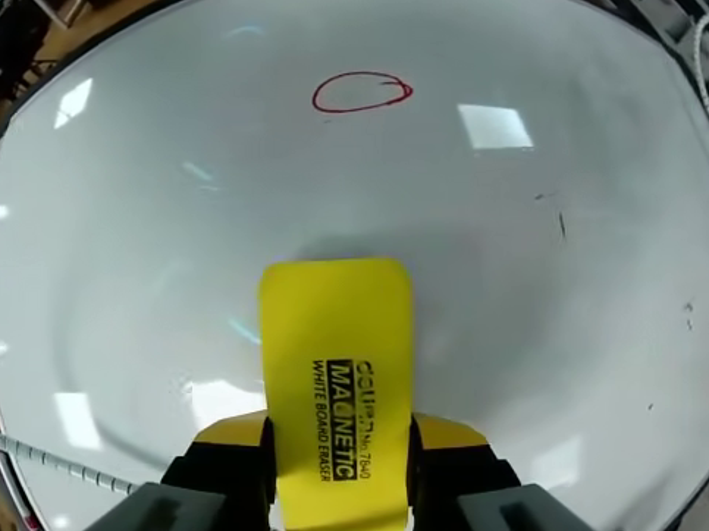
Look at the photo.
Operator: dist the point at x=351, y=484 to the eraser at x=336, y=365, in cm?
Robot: about 4.1 cm
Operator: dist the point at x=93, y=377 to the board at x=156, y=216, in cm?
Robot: about 9.7 cm
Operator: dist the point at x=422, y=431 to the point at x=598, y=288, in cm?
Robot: about 12.4 cm
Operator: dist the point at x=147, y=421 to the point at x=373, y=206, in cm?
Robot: about 15.0 cm
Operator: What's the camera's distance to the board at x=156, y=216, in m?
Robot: about 0.127 m
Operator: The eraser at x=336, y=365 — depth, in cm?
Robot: about 8.6 cm
